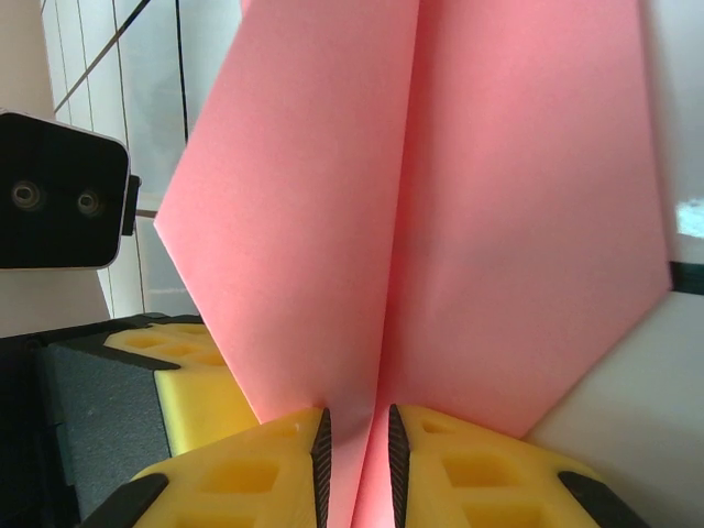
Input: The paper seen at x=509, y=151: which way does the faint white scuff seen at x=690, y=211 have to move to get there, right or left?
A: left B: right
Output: A
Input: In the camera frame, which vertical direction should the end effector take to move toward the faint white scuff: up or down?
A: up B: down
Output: A
